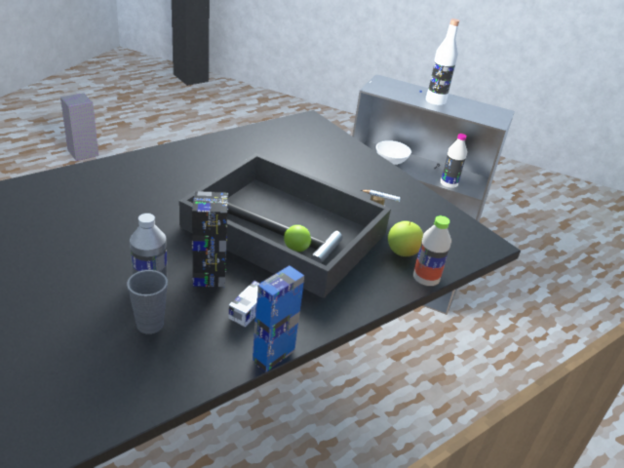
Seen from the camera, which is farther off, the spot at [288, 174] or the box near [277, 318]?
The spot at [288, 174].
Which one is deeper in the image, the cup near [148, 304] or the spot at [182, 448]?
The spot at [182, 448].
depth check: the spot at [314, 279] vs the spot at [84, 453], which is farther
The spot at [314, 279].
